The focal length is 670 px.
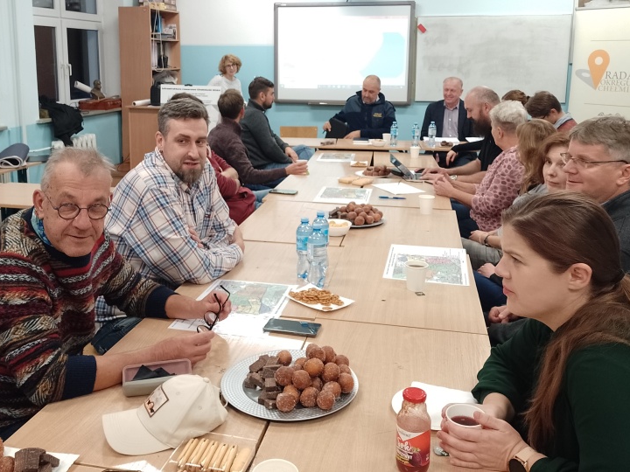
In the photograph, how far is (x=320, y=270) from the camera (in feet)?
8.69

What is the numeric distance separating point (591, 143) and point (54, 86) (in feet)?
22.2

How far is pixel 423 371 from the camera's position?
1866mm

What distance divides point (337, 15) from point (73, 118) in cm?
367

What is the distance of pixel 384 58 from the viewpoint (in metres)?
8.76

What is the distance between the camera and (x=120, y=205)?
8.84 feet

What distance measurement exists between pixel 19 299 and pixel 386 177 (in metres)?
3.69

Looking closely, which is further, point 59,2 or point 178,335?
point 59,2

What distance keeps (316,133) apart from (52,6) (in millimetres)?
3339

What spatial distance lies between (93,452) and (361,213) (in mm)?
2295

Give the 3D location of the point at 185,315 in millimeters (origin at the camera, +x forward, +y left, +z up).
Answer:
(2209, 431, -264)

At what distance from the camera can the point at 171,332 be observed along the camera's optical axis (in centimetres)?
212

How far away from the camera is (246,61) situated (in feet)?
29.8

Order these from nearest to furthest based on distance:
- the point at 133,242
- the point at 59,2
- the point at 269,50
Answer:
the point at 133,242, the point at 59,2, the point at 269,50

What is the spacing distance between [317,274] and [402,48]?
22.0 ft

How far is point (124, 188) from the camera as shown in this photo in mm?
2707

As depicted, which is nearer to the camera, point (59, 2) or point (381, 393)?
point (381, 393)

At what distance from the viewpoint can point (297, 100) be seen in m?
9.09

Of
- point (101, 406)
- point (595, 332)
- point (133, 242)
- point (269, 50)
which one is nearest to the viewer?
point (595, 332)

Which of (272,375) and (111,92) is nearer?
(272,375)

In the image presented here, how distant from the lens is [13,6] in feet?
20.9

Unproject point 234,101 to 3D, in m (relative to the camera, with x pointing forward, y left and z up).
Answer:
(5.26, 0.64, 1.06)

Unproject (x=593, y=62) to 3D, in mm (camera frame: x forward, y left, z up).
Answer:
(7919, -3270, 2039)
